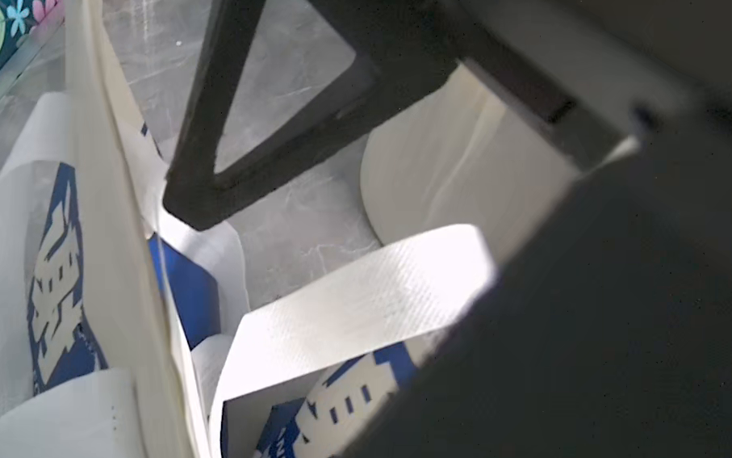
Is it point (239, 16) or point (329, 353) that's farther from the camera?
point (329, 353)
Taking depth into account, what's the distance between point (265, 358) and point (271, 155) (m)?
about 0.051 m
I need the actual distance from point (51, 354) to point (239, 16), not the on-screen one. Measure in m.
about 0.112 m
